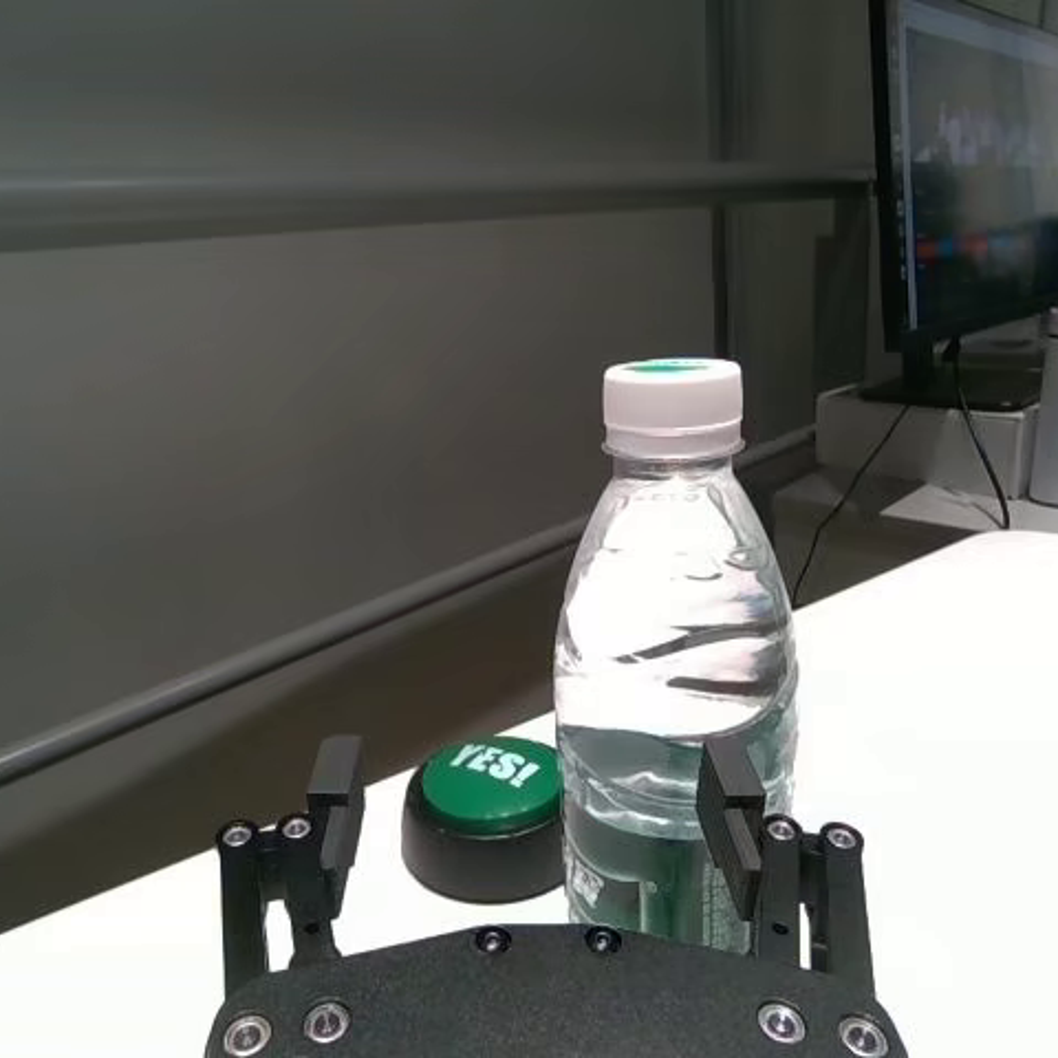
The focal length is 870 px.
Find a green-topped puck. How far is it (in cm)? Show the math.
Location: (481, 832)
Endpoints: (481, 739), (481, 902)
Size in pixels = 902 − 739 = 163 px
Real size ≈ 6.9 cm
Depth = focal length × real size ÷ size in pixels = 870 × 6.9 ÷ 163 = 36.8 cm
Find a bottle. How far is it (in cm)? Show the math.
Location: (677, 655)
Endpoints: (556, 655), (794, 655)
Size in pixels = 794 − 556 = 238 px
Real size ≈ 5.6 cm
Depth = focal length × real size ÷ size in pixels = 870 × 5.6 ÷ 238 = 20.5 cm
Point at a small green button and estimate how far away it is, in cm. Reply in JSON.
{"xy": [490, 783], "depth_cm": 36.6}
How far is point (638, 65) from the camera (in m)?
1.136
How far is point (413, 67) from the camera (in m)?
0.910
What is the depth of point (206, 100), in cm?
77.2
